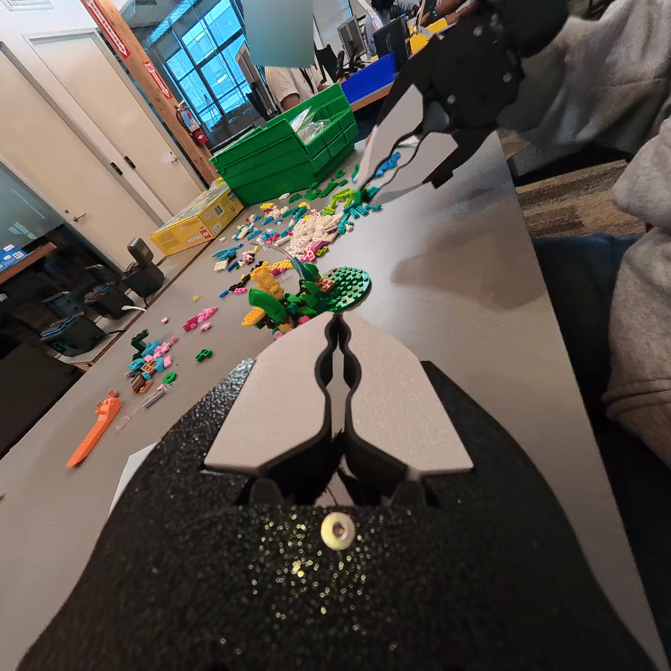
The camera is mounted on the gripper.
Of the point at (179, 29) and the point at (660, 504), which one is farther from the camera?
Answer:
point at (179, 29)
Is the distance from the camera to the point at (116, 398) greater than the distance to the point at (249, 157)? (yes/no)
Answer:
no
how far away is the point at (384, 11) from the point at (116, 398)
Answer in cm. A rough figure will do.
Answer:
390
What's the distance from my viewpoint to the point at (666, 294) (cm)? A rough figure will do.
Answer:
18
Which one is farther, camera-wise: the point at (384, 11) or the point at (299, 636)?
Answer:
point at (384, 11)
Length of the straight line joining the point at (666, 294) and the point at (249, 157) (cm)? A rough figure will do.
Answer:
70
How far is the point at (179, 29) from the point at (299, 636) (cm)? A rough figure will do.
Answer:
709
